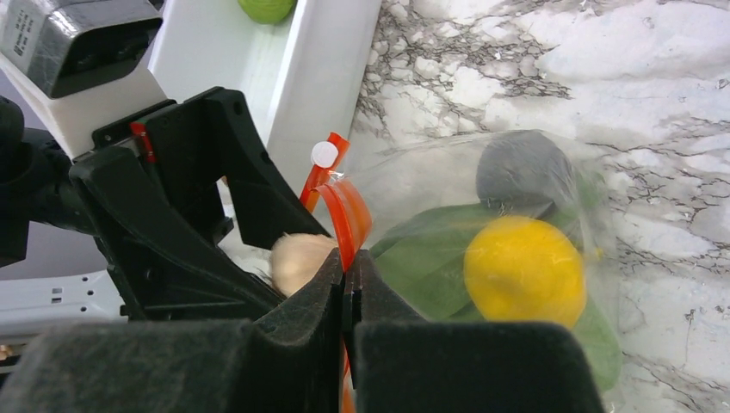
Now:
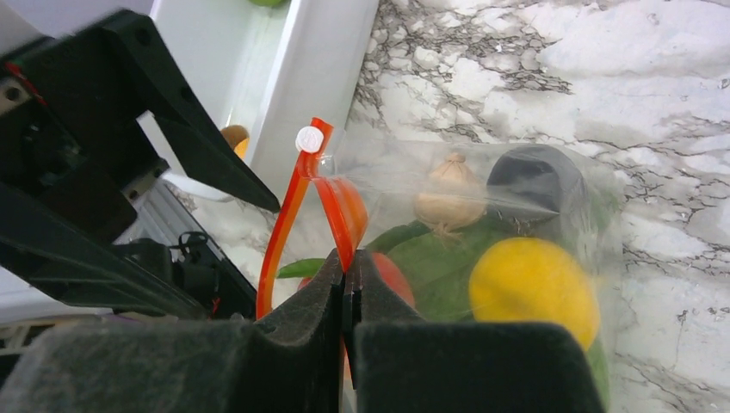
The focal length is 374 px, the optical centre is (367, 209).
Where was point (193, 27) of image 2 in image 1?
[198, 46]
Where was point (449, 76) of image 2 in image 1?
[450, 84]
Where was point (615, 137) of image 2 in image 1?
[616, 139]
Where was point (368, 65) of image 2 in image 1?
[370, 77]
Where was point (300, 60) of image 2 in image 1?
[303, 76]
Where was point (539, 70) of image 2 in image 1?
[538, 77]
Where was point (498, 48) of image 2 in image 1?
[497, 56]
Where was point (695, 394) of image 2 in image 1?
[707, 393]
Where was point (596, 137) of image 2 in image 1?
[597, 140]
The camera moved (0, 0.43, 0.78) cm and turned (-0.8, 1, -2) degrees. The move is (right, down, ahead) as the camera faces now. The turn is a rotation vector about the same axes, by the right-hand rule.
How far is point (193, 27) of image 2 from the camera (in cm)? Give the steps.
Same point in image 1: (198, 46)
Lens distortion: small
Corrected for the turn = (198, 46) rotated by (0.8, -1, 2) degrees = (195, 32)
Disparity in y = 32 - 27 = 5 px, too small to triangulate
Depth by eye ≈ 55.8 cm
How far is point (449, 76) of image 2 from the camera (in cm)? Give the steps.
Same point in image 1: (450, 84)
Lens distortion: small
Corrected for the turn = (450, 84) rotated by (0.8, -1, 2) degrees = (448, 82)
Disparity in y = 82 - 76 = 6 px, too small to triangulate
Depth by eye ≈ 40.9 cm
